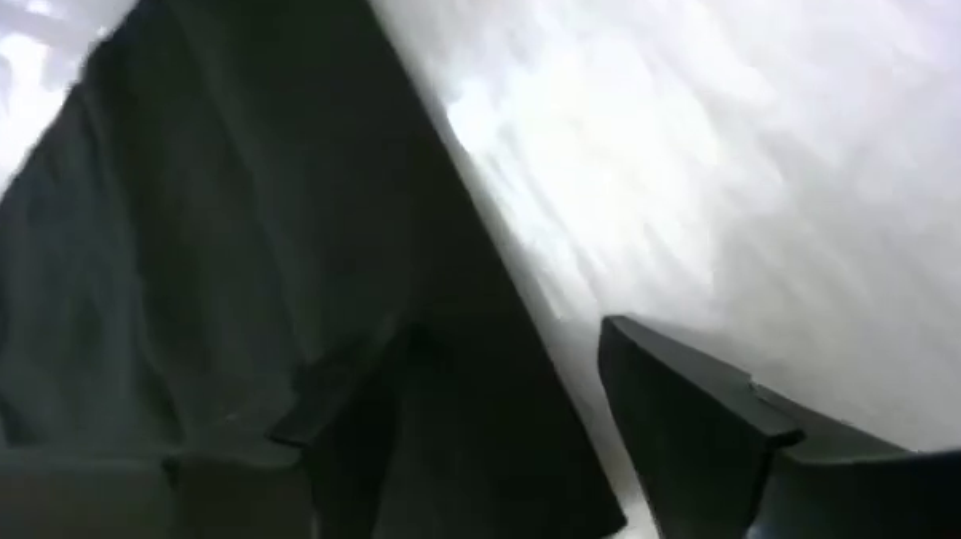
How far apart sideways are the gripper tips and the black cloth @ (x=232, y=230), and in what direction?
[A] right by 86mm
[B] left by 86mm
B
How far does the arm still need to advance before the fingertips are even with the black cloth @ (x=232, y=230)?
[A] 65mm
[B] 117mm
A
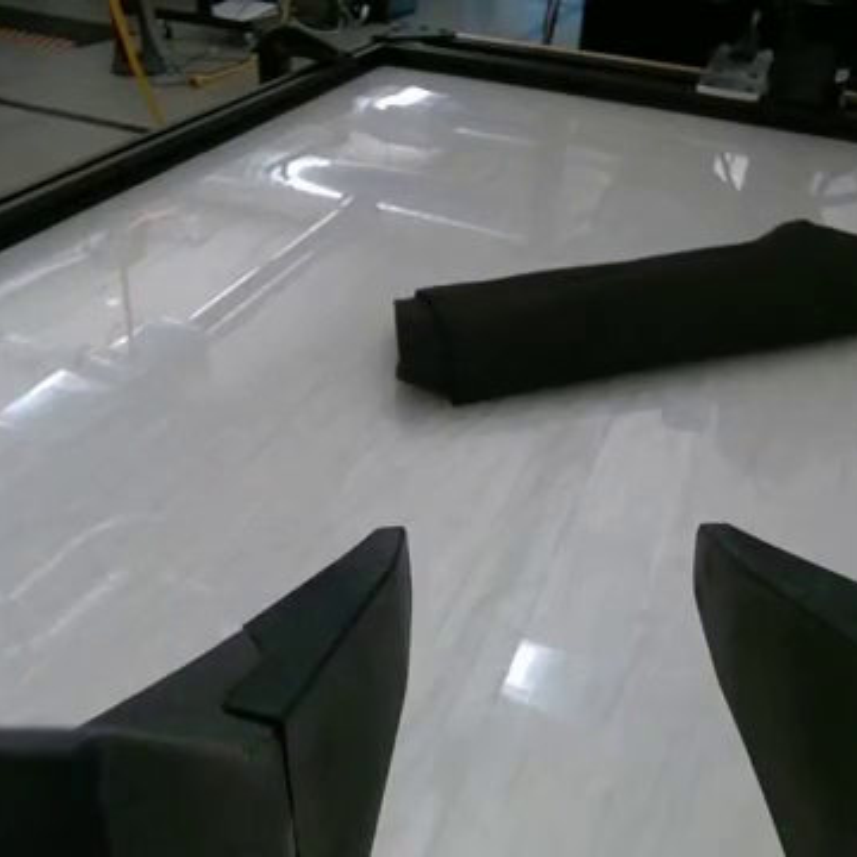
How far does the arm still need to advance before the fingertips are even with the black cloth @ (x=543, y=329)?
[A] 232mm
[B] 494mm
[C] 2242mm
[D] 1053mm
A
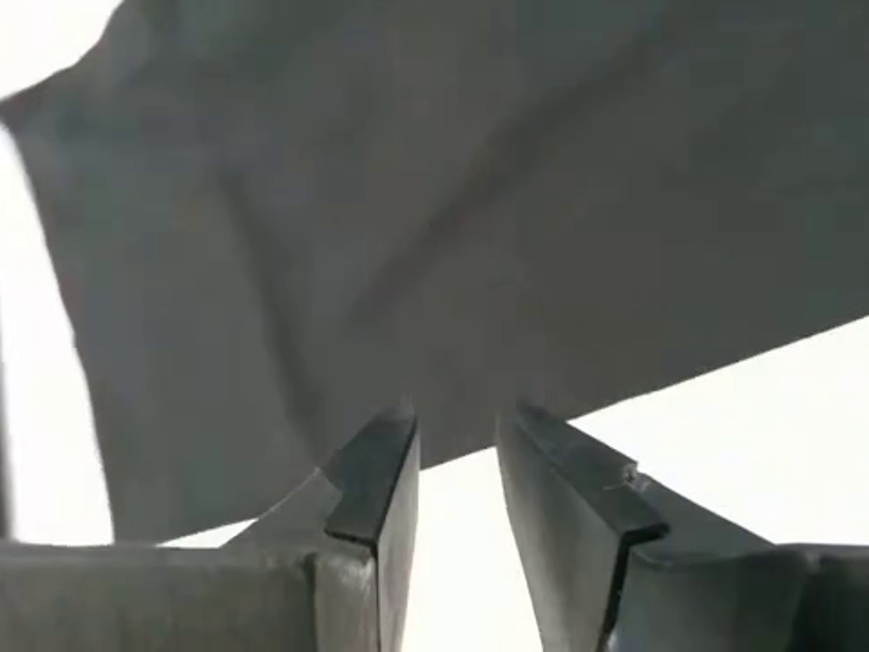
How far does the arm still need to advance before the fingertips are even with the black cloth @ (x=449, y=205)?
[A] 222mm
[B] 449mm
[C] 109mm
C
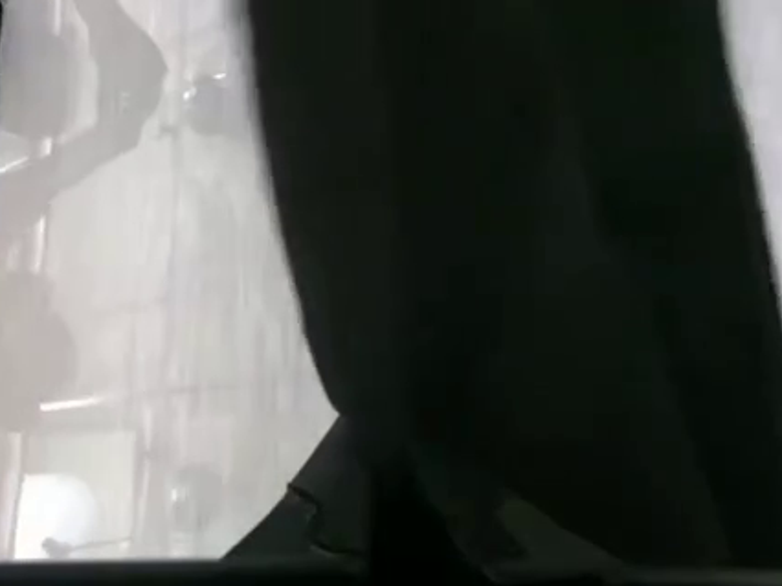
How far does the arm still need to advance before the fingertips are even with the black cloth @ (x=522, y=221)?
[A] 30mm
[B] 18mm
A
